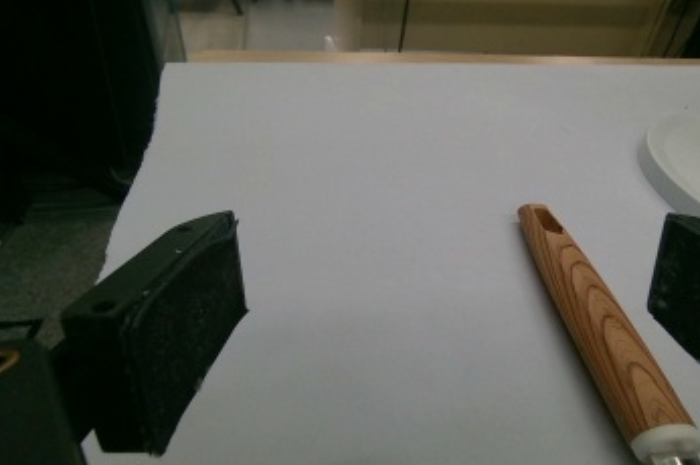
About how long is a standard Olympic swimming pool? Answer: 50 metres
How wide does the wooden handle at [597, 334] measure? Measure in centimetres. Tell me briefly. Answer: 2.0 centimeters or so.
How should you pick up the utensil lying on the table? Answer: Line your fingers up across its handle, close them around the middle and lift it gently.
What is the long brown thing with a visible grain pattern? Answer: A wooden utensil handle
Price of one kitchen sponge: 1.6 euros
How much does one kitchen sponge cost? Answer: One kitchen sponge costs 1.6 euros.
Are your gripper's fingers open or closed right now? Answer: They are open, with a wide gap between them.
